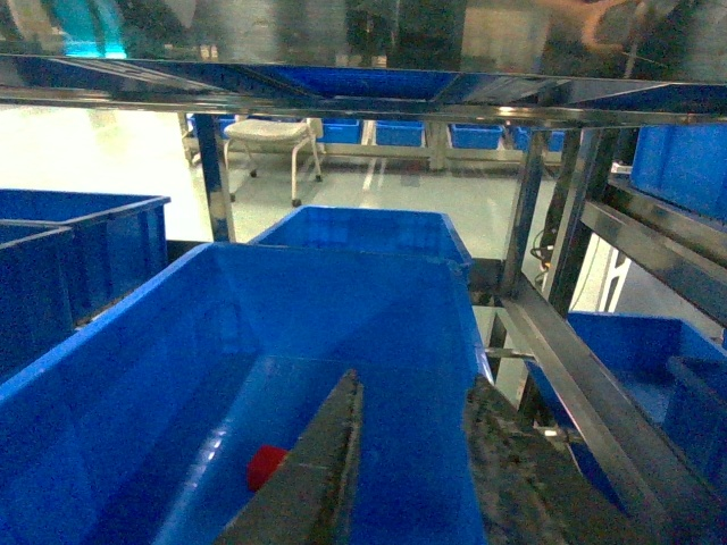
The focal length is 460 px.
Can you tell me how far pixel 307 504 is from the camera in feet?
0.21

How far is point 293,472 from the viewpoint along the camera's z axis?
0.07m

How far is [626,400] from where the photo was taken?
542 millimetres

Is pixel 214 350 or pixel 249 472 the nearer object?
pixel 249 472

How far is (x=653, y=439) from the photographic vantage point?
1.589 feet

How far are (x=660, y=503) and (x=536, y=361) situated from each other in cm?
33.6

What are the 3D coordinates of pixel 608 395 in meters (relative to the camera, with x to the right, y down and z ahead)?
(0.305, 0.144, 0.581)

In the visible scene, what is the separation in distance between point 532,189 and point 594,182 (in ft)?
0.39

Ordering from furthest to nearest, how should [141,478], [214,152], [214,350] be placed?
[214,152]
[214,350]
[141,478]

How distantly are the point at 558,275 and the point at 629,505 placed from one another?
584mm

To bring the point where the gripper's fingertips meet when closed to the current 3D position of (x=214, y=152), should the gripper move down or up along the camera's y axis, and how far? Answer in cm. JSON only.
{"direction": "up", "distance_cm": 29.1}

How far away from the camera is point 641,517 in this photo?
44.6 cm

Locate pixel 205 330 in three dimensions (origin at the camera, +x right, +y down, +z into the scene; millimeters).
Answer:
(-208, 60, 569)

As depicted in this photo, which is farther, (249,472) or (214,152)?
(214,152)

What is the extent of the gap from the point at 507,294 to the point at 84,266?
0.83 metres

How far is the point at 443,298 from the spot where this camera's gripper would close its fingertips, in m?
0.48

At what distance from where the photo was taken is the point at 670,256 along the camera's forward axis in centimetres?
59.7

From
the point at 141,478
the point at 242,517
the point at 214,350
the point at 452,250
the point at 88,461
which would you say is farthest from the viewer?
the point at 452,250

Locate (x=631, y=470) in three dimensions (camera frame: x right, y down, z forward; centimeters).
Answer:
(28.6, 20.6, 49.5)

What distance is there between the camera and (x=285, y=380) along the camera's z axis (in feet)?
1.93

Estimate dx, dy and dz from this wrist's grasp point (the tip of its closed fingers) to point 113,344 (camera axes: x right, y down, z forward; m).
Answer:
(-0.227, 0.029, 0.282)

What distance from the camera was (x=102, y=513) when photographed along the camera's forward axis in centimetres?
38.4

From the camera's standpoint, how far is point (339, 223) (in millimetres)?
1014

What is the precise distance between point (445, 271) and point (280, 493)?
511mm

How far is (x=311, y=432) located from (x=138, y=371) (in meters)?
0.41

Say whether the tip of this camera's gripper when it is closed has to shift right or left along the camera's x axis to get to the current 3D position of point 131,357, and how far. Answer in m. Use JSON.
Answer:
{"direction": "left", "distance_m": 0.226}

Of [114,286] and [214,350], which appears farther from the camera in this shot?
[114,286]
